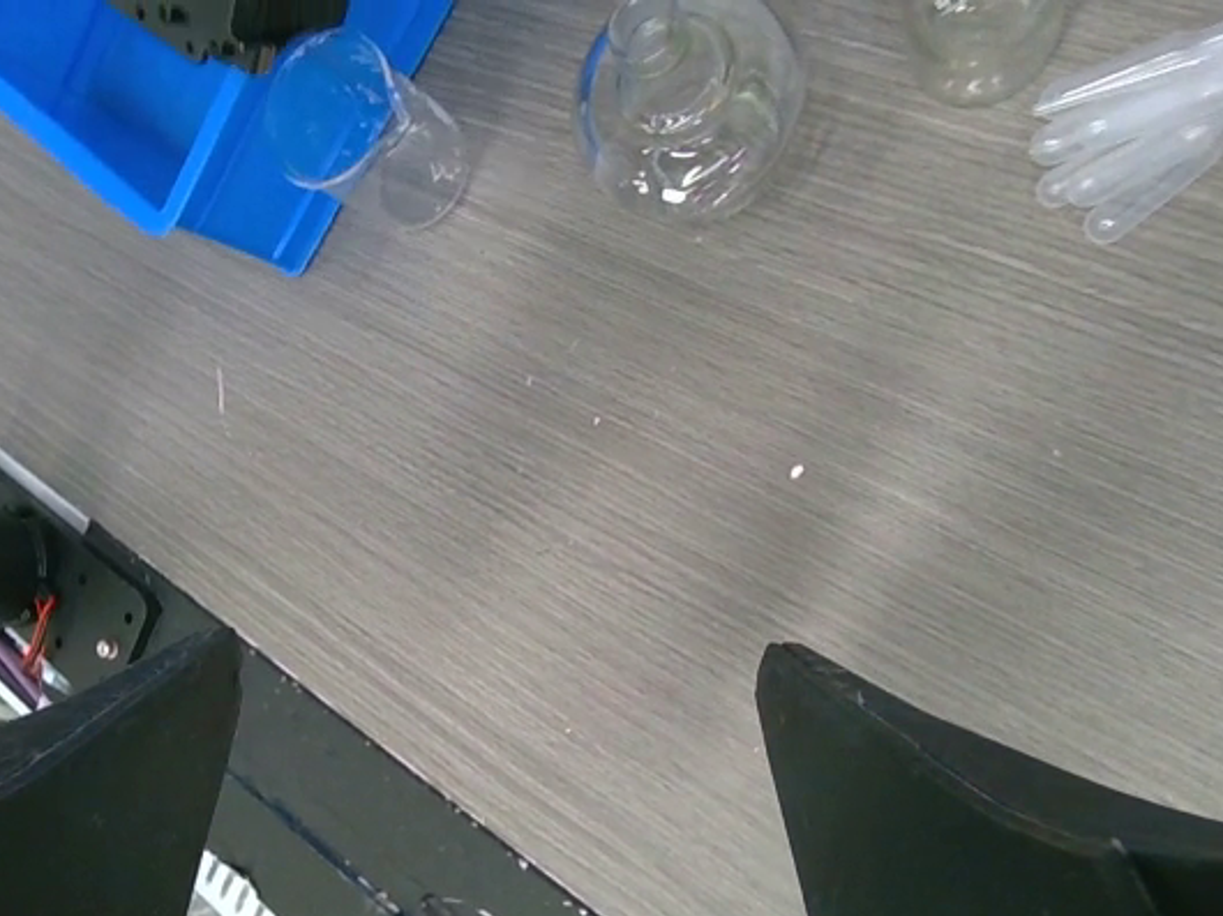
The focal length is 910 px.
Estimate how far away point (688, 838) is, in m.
0.34
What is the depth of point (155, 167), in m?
0.41
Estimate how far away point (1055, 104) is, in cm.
26.7
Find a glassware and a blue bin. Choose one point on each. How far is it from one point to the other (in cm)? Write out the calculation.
Glassware: pixel (356, 137), depth ≈ 34.9 cm
Blue bin: pixel (155, 128), depth ≈ 45.5 cm
Difference across the image ≈ 13.2 cm
Depth difference = 45.5 - 34.9 = 10.6 cm
Straight-line distance = √(difference across the image² + depth difference²) = √(13.2² + 10.6²) = 16.9 cm
